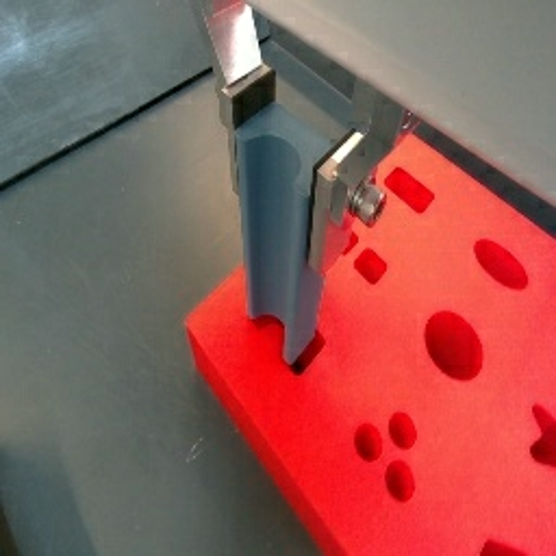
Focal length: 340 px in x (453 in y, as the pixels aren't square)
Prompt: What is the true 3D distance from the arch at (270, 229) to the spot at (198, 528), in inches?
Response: 5.7 inches

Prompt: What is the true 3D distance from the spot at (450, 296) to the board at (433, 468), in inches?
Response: 3.5 inches

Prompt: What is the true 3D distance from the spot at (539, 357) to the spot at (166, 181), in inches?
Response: 12.3 inches

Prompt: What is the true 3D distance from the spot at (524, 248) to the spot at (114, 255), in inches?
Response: 12.7 inches

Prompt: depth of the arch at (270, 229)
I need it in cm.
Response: 15.9 centimetres

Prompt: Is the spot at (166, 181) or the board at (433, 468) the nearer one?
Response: the board at (433, 468)

